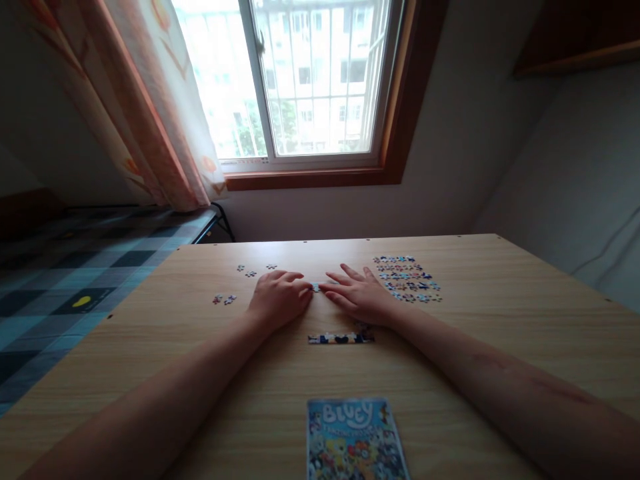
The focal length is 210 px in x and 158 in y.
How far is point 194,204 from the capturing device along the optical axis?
99.9cm

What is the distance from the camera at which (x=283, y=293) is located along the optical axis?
1.107 feet

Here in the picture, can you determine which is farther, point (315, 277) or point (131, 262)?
point (131, 262)

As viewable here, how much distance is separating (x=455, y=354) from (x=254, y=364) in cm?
26.0

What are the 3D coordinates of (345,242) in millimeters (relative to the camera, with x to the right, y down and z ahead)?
(70, 9, 597)

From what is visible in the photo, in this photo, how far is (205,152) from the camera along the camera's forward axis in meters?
0.996

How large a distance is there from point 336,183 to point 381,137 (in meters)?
0.368

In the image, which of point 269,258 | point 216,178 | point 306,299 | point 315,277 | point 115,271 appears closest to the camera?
point 306,299

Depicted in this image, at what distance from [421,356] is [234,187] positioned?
1165mm

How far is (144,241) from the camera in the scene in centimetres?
83.6

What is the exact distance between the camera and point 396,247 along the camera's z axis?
57.3 centimetres

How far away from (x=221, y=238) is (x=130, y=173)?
56.7 cm

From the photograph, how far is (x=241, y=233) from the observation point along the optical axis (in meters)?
1.255

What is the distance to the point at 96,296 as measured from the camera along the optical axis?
0.556 meters

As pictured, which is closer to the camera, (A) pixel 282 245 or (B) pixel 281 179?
(A) pixel 282 245

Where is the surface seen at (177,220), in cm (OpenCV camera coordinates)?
(-69.7, -12.6, 100.4)

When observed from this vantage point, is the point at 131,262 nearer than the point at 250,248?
No

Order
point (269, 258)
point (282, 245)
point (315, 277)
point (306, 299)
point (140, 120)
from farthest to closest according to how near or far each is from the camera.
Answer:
point (140, 120), point (282, 245), point (269, 258), point (315, 277), point (306, 299)

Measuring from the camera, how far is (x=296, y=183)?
1.130 meters

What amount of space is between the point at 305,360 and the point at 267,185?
105.7cm

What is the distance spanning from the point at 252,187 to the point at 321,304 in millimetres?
969

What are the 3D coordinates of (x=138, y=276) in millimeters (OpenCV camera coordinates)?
(-568, 150, 632)

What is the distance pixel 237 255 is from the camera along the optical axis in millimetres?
544
